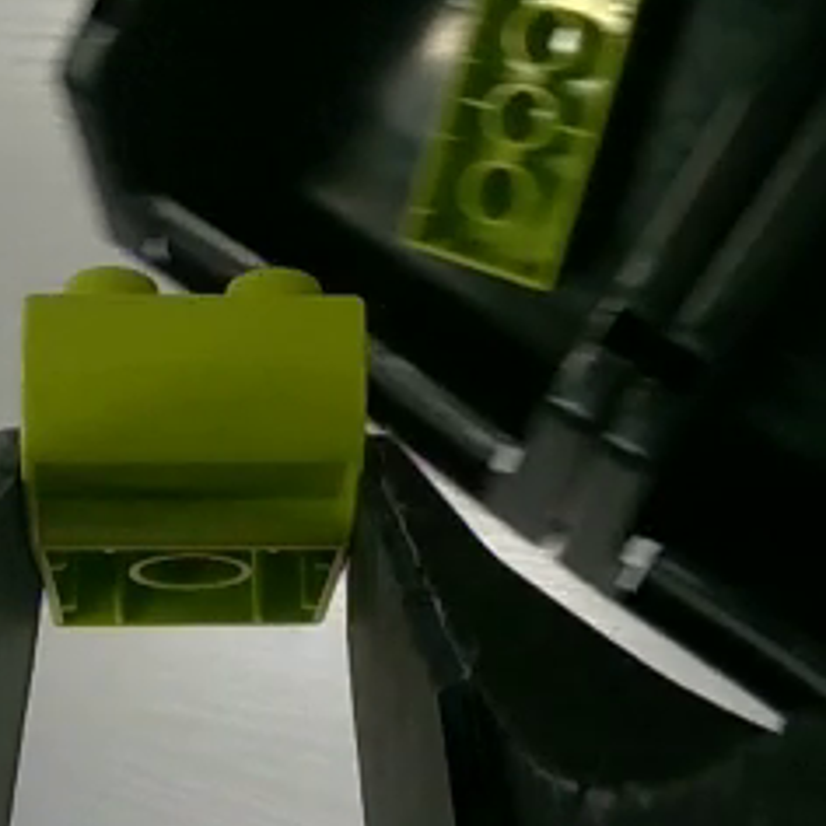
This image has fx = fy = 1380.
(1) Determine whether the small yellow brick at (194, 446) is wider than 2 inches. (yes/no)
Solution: No
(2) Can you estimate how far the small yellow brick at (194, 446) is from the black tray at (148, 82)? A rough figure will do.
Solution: 6 inches
